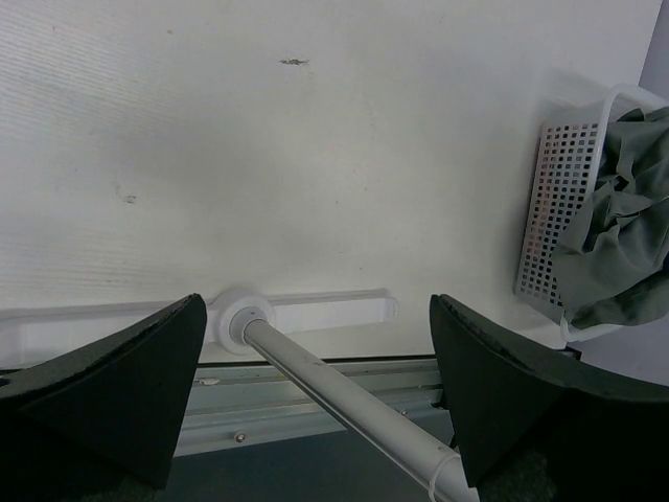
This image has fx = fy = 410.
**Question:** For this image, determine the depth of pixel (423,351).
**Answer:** 0.563 m

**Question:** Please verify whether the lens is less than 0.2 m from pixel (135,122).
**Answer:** no

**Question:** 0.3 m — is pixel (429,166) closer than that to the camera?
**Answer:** no

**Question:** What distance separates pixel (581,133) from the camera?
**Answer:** 0.543 m

